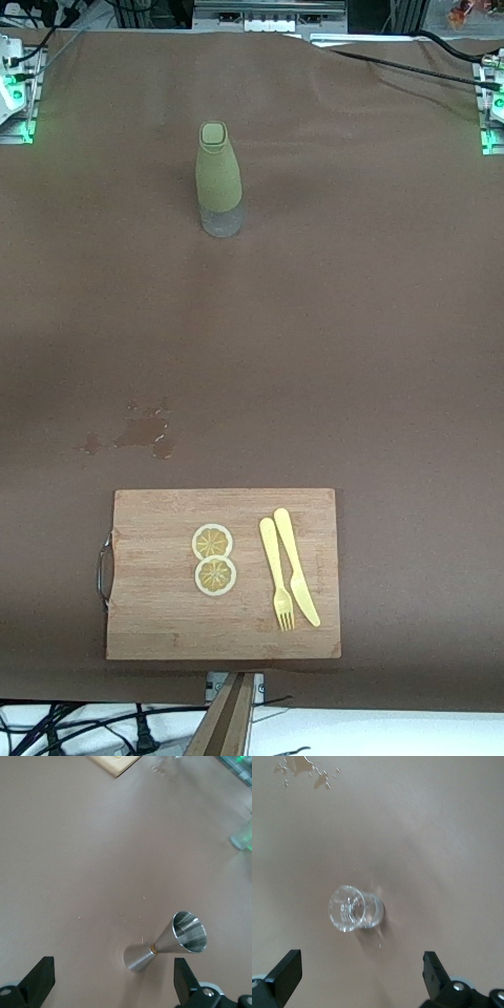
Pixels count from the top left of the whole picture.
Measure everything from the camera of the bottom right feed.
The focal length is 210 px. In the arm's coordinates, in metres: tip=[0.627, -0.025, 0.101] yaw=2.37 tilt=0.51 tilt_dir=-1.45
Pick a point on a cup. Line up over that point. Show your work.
Cup: pixel (355, 908)
Spot straight below the gripper: (403, 942)
Offset right in the image ≈ -0.063 m
Offset up in the image ≈ 0.043 m
Image right, in the arm's axes = (cos(yaw), sin(yaw)) = (cos(2.37), sin(2.37)) = (-0.717, 0.697)
Image up, in the arm's axes = (-sin(yaw), cos(yaw)) = (-0.697, -0.717)
Move = offset right * image right + offset up * image up = -0.063 * (-0.717, 0.697) + 0.043 * (-0.697, -0.717) = (0.015, -0.075) m
Goal = tip + move = (0.627, -0.025) + (0.015, -0.075) = (0.642, -0.100) m
Distance to move = sqrt(0.015^2 + (-0.075)^2) = 0.076 m
Already lined up (within 0.02 m)? 0.076 >= 0.02, so no
